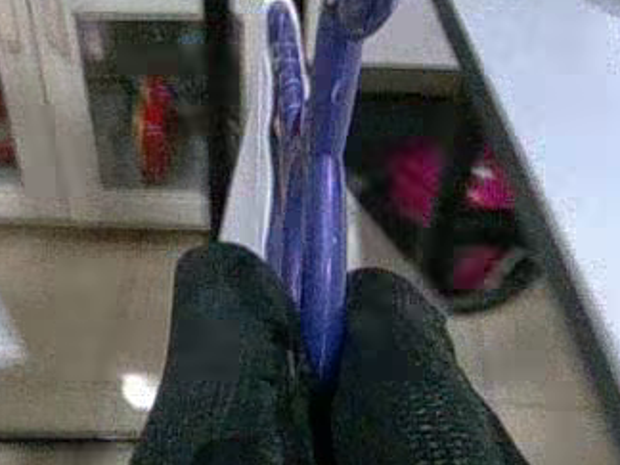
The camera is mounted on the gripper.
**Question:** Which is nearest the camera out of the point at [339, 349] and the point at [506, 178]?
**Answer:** It looks like the point at [339, 349] is nearer.

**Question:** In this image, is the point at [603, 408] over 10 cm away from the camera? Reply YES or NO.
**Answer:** YES

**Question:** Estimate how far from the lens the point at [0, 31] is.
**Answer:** About 107.5 cm.

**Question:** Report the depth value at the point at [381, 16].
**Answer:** That's 7.4 cm.

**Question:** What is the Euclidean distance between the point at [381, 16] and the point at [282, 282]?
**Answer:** Approximately 3.0 cm.

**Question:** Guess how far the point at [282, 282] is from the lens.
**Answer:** Looks like 8.6 cm.

